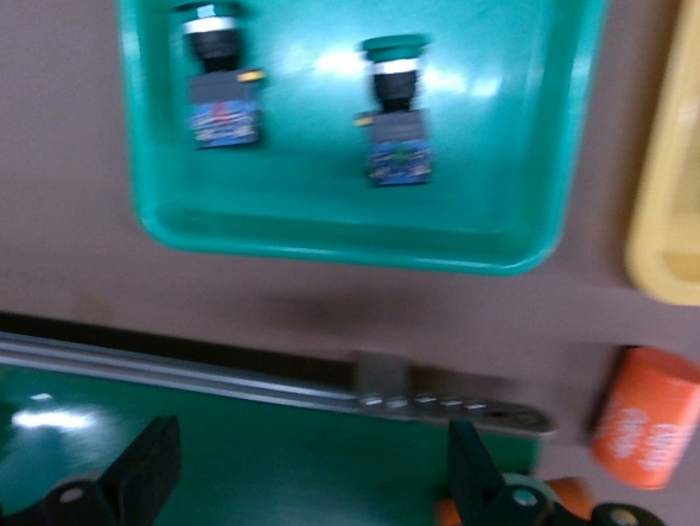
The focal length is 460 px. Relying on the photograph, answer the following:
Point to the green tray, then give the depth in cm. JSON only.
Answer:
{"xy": [320, 233], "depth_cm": 29.0}

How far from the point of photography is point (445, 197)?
11.34 inches

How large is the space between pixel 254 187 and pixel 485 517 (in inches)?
9.39

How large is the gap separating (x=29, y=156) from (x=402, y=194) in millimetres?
243

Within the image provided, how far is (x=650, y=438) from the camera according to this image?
28.7 cm

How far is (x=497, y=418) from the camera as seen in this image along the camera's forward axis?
26.6 centimetres

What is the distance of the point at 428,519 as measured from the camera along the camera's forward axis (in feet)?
0.93

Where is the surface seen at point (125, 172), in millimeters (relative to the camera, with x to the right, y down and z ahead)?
(-145, -58, 295)

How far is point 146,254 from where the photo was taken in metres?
0.31

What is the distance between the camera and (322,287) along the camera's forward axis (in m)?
0.31

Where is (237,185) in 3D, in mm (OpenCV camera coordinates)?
(-72, -49, 294)

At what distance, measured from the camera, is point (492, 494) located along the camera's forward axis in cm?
11.0

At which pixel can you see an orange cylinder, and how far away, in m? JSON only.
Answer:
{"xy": [651, 419], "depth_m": 0.285}

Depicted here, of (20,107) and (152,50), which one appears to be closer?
(152,50)

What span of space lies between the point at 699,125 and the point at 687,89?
0.126ft

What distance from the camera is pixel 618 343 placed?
1.022ft

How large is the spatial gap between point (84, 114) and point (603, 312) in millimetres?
359

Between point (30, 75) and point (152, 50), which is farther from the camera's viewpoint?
point (30, 75)
